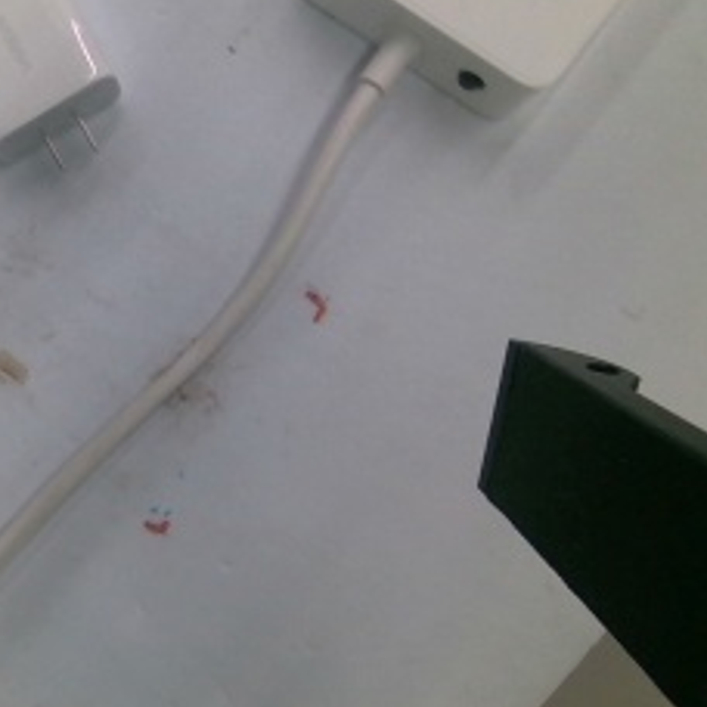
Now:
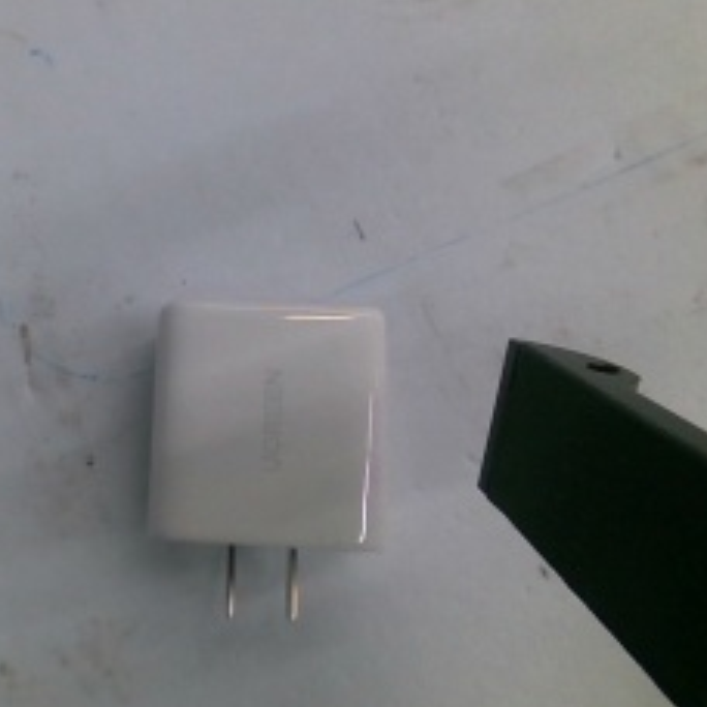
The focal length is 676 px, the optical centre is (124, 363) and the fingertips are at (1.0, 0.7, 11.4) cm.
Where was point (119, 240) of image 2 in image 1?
out of view
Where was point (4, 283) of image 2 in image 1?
out of view
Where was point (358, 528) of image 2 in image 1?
[89, 66]
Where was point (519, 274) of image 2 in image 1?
out of view
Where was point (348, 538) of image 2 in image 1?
[88, 75]
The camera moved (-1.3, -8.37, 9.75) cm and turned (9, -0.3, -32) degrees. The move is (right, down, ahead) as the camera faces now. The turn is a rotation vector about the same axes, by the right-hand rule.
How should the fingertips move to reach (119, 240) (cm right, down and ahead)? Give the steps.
Same point in image 1: out of view, so can't triangulate
Depth by eye ≈ 17.1 cm
Right of the camera = (x - centre x) * depth / focal length = (119 - 124) * 17.1 / 676 = -0.1 cm
Down from the camera = (y - centre y) * depth / focal length = (240 - 363) * 17.1 / 676 = -3.1 cm
From the fingertips = (right, down, depth) - fingertips = (-0.1, -3.1, 17.1) - (1.0, 0.7, 11.4) = (-1.1, -3.8, 5.7) cm
Is that point where the fingertips would close? no
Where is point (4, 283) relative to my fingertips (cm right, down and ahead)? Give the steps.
Same point in image 1: out of view, so can't triangulate
Depth by eye ≈ 17.2 cm
Right of the camera = (x - centre x) * depth / focal length = (4 - 124) * 17.2 / 676 = -3.1 cm
Down from the camera = (y - centre y) * depth / focal length = (283 - 363) * 17.2 / 676 = -2.0 cm
From the fingertips = (right, down, depth) - fingertips = (-3.1, -2.0, 17.2) - (1.0, 0.7, 11.4) = (-4.1, -2.7, 5.8) cm
Is that point where the fingertips would close? no
